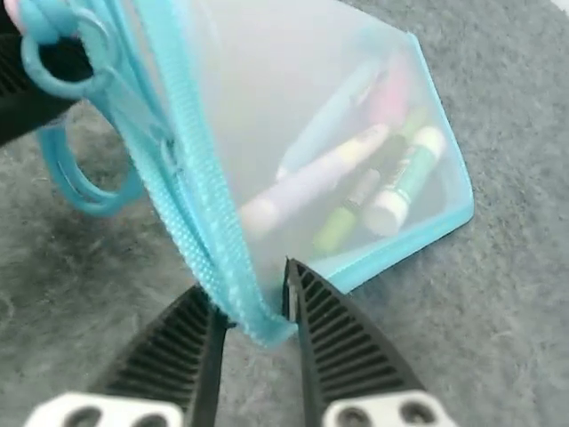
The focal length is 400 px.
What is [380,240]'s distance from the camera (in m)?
0.207

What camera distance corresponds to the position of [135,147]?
9.8 cm

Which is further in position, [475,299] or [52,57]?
[475,299]

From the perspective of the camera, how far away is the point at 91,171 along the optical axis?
0.204 m

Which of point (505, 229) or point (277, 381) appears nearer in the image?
point (277, 381)

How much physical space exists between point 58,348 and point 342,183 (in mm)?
150

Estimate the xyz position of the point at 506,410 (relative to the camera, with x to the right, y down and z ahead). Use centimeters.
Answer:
(11.3, 10.4, 21.2)

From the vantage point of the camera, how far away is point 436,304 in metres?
0.222

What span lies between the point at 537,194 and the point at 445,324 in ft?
0.384

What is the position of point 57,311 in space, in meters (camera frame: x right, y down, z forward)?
(-0.105, 0.044, 0.180)

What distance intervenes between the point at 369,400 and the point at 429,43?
28.1 cm

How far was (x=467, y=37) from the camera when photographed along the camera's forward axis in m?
0.305

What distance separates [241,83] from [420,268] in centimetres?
13.9

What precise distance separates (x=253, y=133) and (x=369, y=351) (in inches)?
4.90

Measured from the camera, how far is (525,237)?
25.2 cm

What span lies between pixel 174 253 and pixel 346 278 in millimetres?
85

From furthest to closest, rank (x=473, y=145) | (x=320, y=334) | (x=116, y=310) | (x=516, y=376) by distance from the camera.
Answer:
(x=473, y=145) → (x=516, y=376) → (x=116, y=310) → (x=320, y=334)

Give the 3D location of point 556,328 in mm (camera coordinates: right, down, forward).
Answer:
(154, 67, 234)

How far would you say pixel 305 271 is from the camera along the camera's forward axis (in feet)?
0.419

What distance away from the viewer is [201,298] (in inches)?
4.28

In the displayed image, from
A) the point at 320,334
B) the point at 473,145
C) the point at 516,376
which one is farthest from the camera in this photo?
the point at 473,145

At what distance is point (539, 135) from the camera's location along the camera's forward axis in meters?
0.287

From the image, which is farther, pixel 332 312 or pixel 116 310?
pixel 116 310
